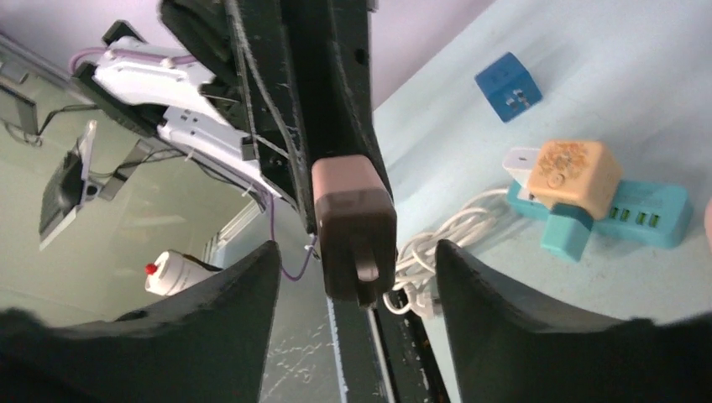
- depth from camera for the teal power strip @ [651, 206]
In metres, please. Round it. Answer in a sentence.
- The teal power strip @ [651, 206] appears at a camera distance of 0.32 metres.
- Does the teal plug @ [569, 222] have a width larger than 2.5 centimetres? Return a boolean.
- True
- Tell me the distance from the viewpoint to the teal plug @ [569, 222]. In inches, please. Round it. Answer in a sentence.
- The teal plug @ [569, 222] lies at roughly 13 inches from the camera.
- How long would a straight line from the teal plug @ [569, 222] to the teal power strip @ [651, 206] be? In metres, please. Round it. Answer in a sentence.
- The real-world distance between the teal plug @ [569, 222] and the teal power strip @ [651, 206] is approximately 0.07 metres.
